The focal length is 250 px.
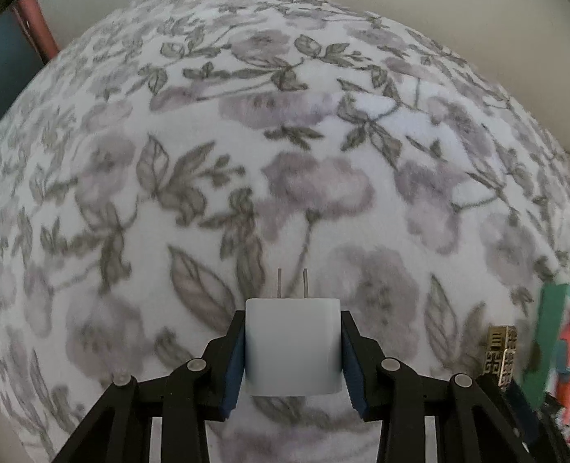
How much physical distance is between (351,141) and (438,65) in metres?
0.20

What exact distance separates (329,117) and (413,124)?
6.5 cm

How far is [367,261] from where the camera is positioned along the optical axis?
0.14 m

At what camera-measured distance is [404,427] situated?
4.5 cm

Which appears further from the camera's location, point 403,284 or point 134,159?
point 134,159

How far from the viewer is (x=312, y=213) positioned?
0.14 metres

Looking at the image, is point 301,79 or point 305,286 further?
point 301,79

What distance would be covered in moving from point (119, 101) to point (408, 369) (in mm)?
287

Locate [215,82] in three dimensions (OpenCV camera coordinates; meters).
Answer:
(-0.059, -0.128, 0.182)

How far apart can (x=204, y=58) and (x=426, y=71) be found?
0.23 meters

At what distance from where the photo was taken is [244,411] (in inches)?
4.25

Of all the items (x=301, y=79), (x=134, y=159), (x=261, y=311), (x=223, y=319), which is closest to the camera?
(x=261, y=311)

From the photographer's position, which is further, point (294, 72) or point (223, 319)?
point (294, 72)

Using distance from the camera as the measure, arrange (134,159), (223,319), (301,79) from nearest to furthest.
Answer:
(223,319)
(134,159)
(301,79)

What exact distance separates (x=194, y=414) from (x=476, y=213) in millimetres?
200

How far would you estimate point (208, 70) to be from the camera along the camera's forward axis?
7.41 inches

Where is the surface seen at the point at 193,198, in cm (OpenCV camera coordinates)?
(-5.5, -2.0, 14.5)

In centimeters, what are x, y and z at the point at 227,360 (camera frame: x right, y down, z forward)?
(-2.1, 4.5, 8.0)

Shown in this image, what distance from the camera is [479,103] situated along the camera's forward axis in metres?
0.19

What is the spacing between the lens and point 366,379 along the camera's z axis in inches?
2.70

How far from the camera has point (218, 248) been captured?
136 millimetres

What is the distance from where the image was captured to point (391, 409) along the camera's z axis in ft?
0.18

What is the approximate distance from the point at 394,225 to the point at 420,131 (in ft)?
0.28
